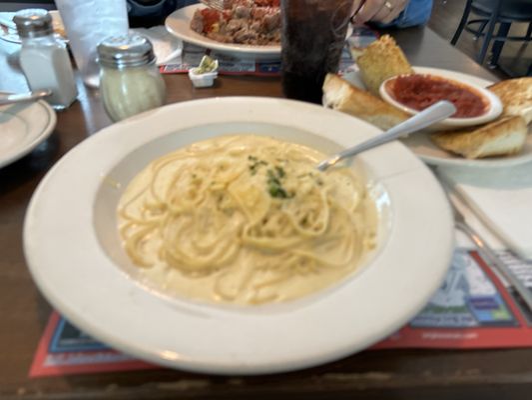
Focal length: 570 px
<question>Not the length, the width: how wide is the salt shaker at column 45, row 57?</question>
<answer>The salt shaker at column 45, row 57: about 45 mm.</answer>
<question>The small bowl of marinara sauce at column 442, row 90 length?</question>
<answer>Around 112 mm long.</answer>
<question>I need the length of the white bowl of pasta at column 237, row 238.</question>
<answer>close to 285 mm</answer>
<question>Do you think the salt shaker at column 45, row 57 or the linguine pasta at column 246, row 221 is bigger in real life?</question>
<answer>The linguine pasta is the larger one.</answer>
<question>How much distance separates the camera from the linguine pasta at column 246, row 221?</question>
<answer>402 mm, roughly.</answer>
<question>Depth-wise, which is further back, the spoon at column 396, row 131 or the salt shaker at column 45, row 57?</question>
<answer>The salt shaker is more distant.</answer>
